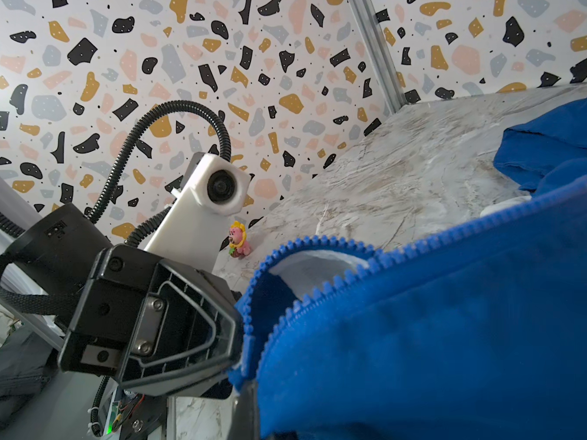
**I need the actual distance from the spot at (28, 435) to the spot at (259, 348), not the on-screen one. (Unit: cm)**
66.3

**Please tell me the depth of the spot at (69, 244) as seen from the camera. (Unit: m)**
0.195

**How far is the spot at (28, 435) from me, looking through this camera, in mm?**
464

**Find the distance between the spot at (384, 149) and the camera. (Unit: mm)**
632

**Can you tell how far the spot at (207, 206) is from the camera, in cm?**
18.2

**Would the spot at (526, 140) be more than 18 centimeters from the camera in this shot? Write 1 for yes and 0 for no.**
1

